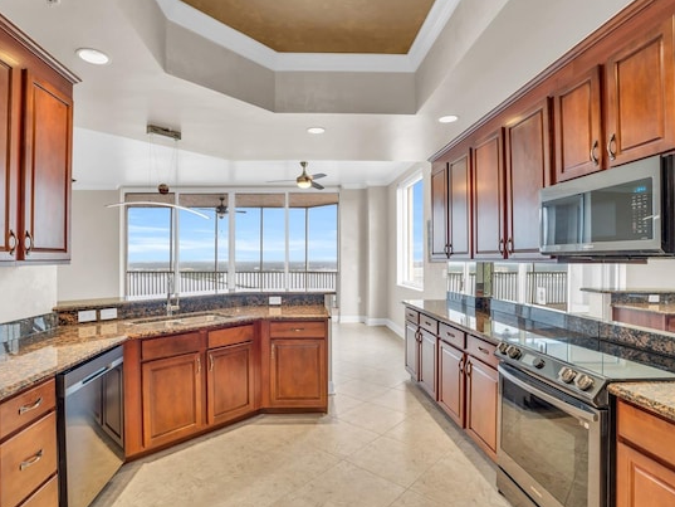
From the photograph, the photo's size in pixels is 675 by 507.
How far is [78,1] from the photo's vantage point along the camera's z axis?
5.29 feet

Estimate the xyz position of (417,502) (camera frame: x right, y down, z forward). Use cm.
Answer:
(48, 150, 230)

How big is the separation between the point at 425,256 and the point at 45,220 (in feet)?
15.2

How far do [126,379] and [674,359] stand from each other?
318 centimetres

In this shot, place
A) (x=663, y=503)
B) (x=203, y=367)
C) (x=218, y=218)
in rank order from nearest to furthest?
(x=663, y=503)
(x=203, y=367)
(x=218, y=218)

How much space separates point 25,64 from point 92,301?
1817mm

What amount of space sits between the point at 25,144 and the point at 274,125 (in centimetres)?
169

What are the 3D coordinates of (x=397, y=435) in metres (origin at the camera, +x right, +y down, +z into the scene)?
(0.48, 1.49, 3.13)

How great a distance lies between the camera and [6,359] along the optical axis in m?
1.86

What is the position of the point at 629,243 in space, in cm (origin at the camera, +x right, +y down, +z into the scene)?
(131, -4, 180)

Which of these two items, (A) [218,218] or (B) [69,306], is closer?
(B) [69,306]

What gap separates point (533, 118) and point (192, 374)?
9.94 feet

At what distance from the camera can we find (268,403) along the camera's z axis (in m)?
3.42

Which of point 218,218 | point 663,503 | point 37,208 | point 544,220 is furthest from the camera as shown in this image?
point 218,218

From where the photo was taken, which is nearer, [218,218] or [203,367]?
[203,367]

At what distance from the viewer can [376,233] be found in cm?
782

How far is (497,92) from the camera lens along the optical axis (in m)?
2.62

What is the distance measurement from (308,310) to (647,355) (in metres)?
2.50

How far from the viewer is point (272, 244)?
27.2 feet

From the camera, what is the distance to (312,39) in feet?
8.49

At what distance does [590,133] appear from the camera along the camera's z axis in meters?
2.14

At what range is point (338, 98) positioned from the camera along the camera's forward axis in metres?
2.81
